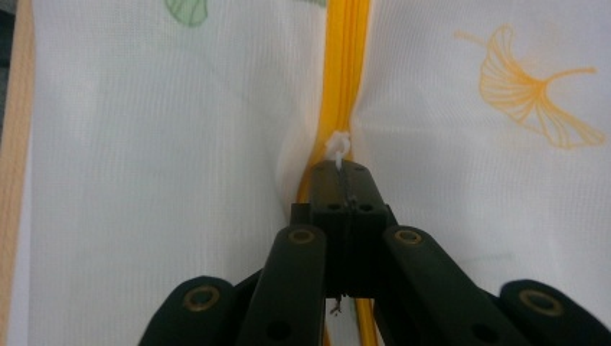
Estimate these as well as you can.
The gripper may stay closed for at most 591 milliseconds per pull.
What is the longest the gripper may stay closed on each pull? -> It may stay closed for at most 591 milliseconds.
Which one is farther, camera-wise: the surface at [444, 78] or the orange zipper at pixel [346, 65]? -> the surface at [444, 78]
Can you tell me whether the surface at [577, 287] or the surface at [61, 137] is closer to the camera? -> the surface at [61, 137]
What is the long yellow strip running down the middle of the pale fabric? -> It is a zipper.
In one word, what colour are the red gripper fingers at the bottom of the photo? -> Black
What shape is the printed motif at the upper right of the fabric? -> A fan-shaped leaf
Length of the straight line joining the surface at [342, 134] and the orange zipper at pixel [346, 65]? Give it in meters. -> approximately 0.024 meters
